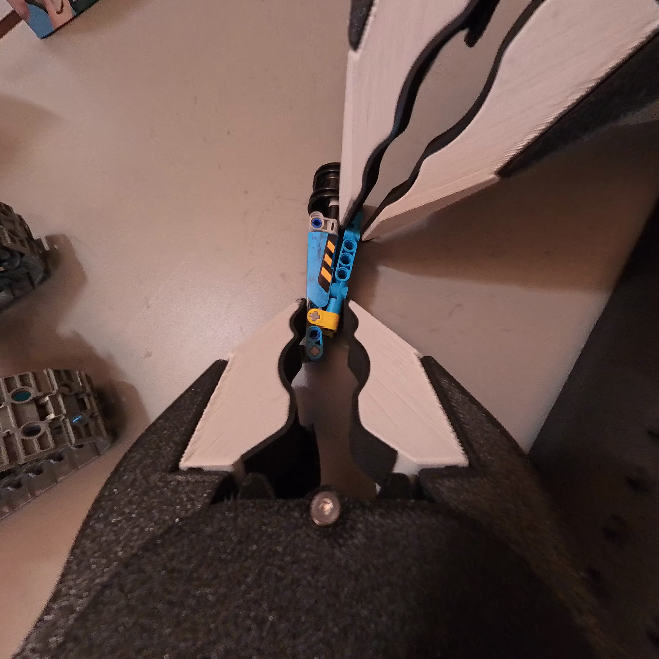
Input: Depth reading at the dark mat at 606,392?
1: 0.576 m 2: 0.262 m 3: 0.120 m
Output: 3
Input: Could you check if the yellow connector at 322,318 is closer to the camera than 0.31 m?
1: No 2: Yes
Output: 2
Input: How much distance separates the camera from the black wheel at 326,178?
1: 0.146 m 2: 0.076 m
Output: 1
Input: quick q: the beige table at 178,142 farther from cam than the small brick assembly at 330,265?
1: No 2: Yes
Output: 2
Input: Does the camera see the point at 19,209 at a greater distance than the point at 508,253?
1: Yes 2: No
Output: 1
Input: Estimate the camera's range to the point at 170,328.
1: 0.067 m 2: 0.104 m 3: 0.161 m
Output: 3
